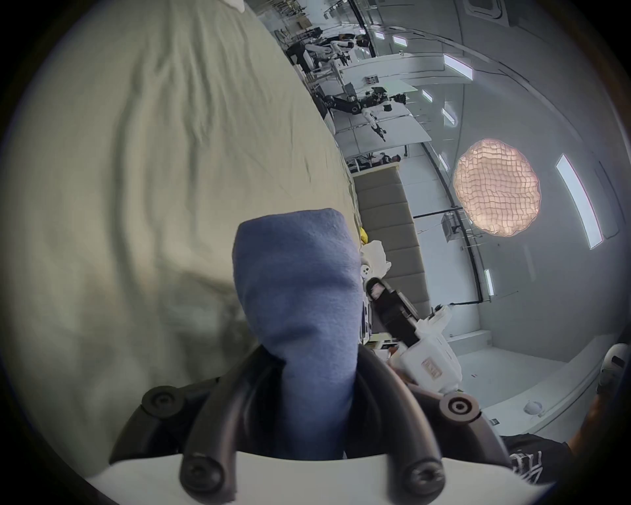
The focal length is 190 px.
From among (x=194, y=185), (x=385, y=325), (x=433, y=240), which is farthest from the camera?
(x=433, y=240)

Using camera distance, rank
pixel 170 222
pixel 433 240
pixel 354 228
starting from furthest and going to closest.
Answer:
pixel 433 240
pixel 354 228
pixel 170 222

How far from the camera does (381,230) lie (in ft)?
3.667

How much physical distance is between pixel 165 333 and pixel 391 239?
114.1 centimetres

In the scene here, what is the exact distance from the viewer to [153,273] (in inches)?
3.95

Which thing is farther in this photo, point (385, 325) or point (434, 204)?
point (434, 204)

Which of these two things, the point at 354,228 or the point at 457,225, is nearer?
the point at 354,228

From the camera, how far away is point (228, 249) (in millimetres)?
176

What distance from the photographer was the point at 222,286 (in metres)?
0.161

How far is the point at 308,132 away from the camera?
0.517 meters

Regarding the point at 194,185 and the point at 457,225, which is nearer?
the point at 194,185

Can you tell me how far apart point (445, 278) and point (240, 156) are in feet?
22.231

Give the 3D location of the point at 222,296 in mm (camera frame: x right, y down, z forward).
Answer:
(-89, 40, 158)

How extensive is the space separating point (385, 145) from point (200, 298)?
3.152 m

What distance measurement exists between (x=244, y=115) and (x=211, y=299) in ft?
0.870

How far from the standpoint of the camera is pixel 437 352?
20.1 centimetres

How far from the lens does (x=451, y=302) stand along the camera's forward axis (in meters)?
5.001

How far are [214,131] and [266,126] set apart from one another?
146 mm

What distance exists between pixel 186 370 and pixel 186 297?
0.198ft

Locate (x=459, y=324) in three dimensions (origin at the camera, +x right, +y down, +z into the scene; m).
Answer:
(4.941, 2.455, 4.849)

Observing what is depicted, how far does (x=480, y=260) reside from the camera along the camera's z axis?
4658mm

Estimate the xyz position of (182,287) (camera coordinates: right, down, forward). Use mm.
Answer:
(-106, 27, 122)

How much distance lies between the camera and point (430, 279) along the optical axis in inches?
215.61
